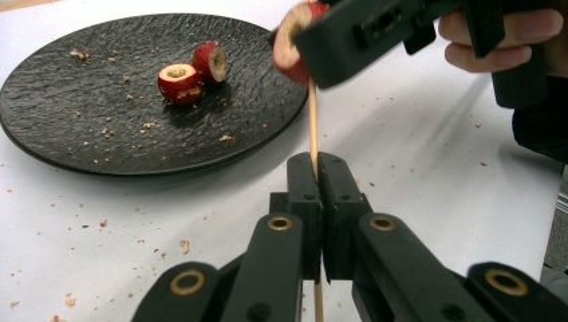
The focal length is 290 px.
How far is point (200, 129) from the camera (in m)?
0.191
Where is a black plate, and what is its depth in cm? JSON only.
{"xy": [93, 122], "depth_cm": 18.6}
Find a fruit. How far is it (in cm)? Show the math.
Pixel: (180, 83)
Edge pixels: (158, 84), (202, 84)
Apparent size = 202 - 158 = 44 px
True size ≈ 2.9 cm
Depth = focal length × true size / apparent size = 290 × 2.9 / 44 = 19.1 cm
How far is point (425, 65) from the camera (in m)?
0.298
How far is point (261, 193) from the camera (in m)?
0.176
